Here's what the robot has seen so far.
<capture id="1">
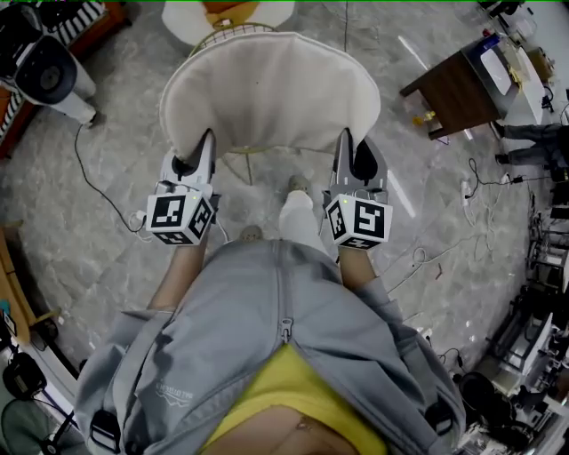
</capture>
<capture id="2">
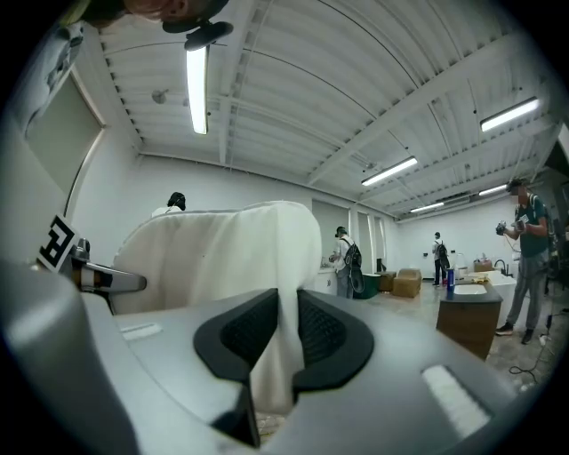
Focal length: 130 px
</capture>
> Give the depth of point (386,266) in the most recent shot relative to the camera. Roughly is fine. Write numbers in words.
Three hundred ninety-eight centimetres.
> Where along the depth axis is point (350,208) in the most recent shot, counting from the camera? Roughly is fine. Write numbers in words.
Three hundred eighty-nine centimetres.
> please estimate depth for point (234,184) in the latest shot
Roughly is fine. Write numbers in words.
Two hundred fifty centimetres.
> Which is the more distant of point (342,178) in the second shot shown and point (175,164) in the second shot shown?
Point (342,178) in the second shot shown.
